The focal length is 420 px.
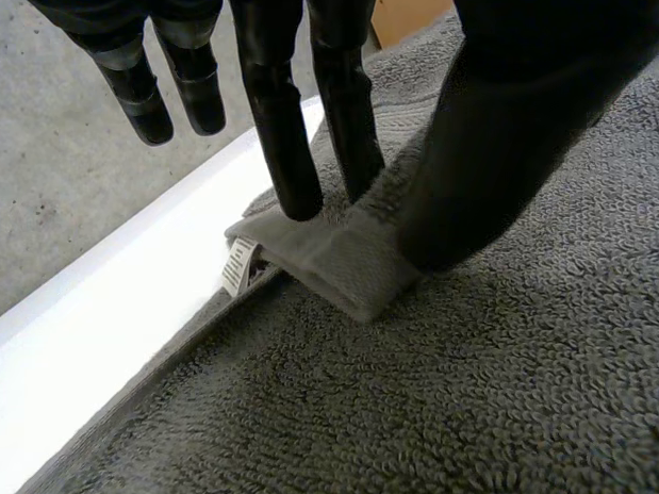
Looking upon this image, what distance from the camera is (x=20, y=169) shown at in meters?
0.53

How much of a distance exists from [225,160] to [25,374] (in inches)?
17.56

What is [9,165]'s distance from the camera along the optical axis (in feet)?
1.70

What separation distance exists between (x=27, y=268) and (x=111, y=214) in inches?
5.08

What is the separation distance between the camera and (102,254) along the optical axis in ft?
1.66

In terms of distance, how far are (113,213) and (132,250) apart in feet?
0.64

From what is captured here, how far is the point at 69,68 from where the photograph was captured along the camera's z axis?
1.910 ft

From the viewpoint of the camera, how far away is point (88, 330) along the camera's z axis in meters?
0.31

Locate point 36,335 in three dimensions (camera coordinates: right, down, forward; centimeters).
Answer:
(-24.1, 7.3, 34.1)

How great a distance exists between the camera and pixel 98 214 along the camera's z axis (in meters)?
0.59

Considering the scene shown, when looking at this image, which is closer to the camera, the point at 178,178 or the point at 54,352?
the point at 54,352

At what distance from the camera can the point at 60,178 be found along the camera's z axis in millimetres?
559

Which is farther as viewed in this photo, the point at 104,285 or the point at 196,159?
the point at 196,159

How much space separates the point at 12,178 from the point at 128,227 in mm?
143

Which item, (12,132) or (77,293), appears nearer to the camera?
(77,293)

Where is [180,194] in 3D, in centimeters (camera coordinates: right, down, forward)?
(-21.3, -7.5, 59.9)

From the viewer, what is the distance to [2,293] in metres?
0.50

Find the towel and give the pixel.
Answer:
(346,264)
